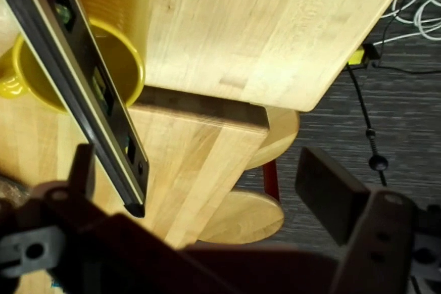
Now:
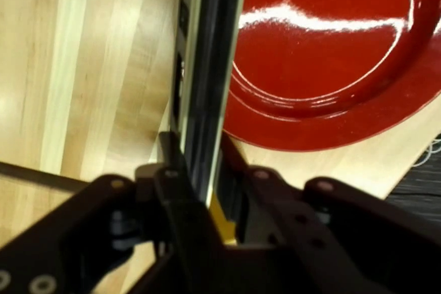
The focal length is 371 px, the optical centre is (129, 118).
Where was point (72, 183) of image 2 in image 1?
out of view
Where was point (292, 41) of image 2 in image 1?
out of view
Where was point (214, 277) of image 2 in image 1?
on the gripper
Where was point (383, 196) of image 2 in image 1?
[352, 48]
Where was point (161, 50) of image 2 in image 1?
out of view
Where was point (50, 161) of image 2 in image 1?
out of view
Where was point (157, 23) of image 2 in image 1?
out of view
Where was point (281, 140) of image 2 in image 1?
out of view
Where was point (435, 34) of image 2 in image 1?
out of view
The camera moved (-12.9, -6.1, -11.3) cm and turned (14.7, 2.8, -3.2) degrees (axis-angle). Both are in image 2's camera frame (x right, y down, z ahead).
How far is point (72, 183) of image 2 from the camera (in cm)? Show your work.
Match in image 1: out of view, so can't triangulate
Estimated depth: about 52.0 cm
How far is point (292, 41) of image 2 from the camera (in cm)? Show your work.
Match in image 1: out of view, so can't triangulate
Estimated depth: about 36.1 cm
